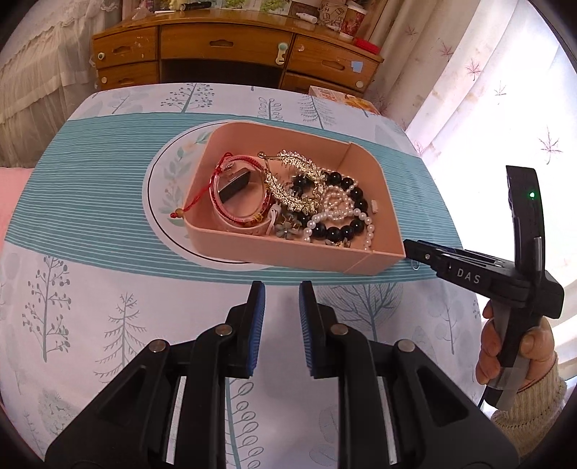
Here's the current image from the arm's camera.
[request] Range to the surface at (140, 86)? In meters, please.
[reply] around 0.279 meters
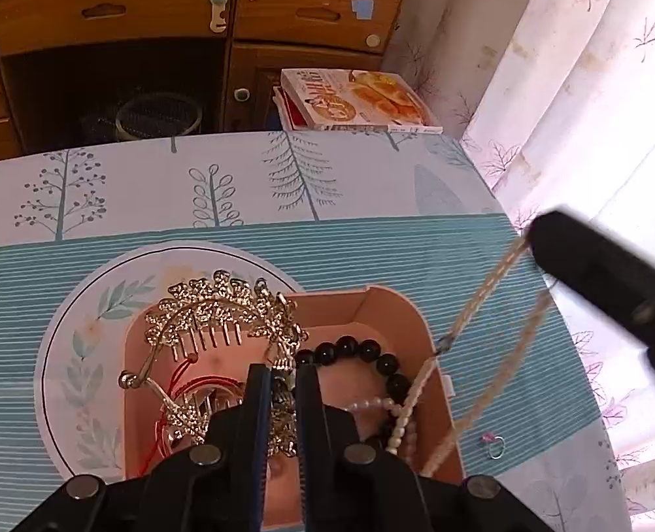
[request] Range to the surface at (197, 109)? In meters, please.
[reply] around 0.851 meters
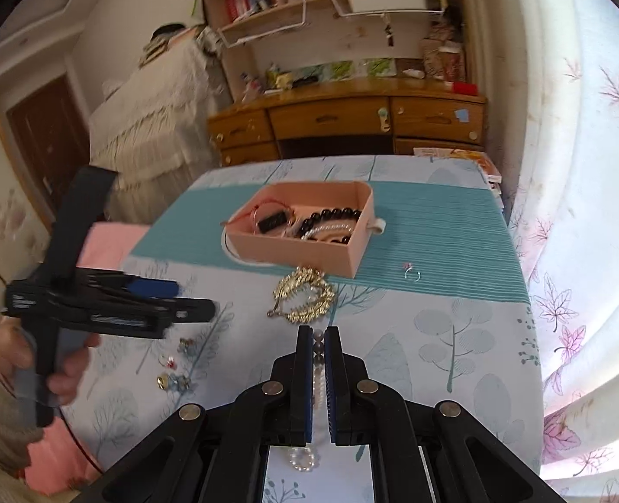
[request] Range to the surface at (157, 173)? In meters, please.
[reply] around 1.299 meters
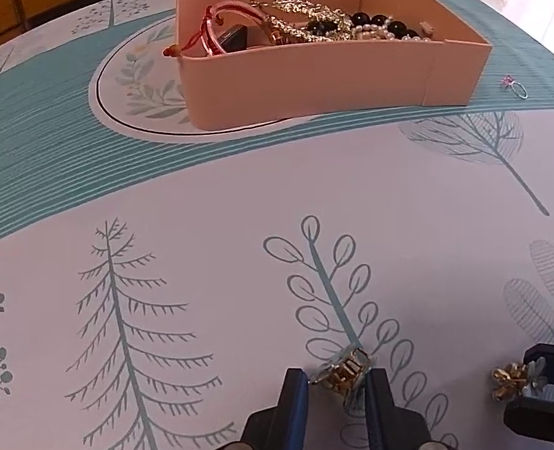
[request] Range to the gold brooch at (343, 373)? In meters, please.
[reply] around 0.120 meters
